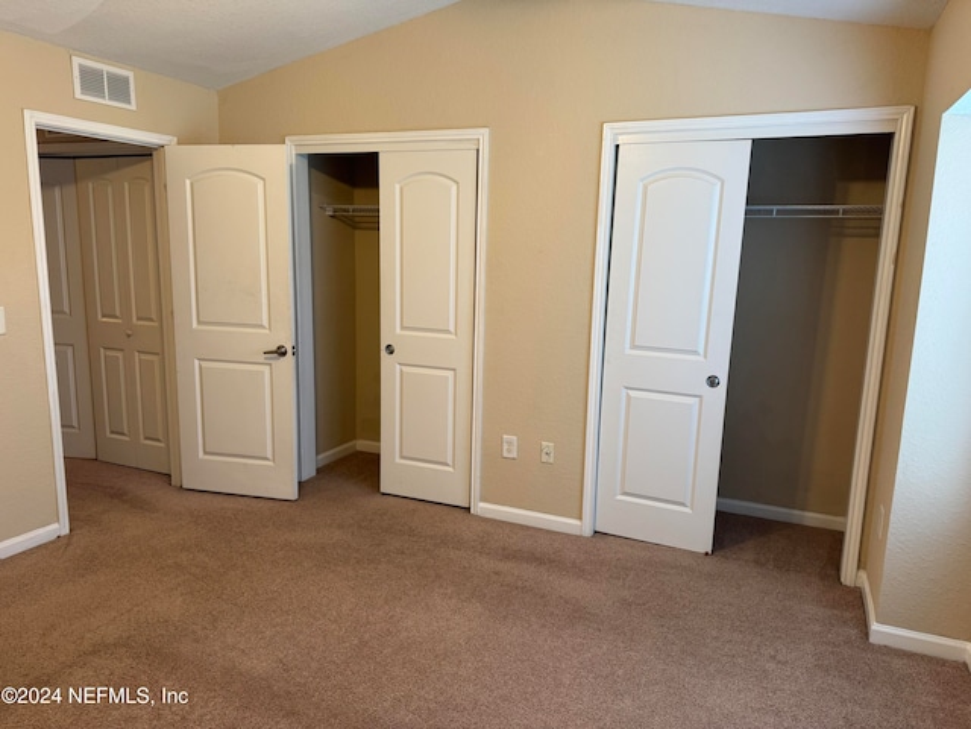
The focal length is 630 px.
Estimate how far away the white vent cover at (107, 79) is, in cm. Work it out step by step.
Edge pixels: (73, 76), (134, 89)
Real span: about 32.1 cm
Apparent span = sqrt((134 - 73)^2 + (89 - 76)^2) = 62 px
Distance from the camera = focal length * real span / apparent span = 630 * 32.1 / 62 = 326.2 cm
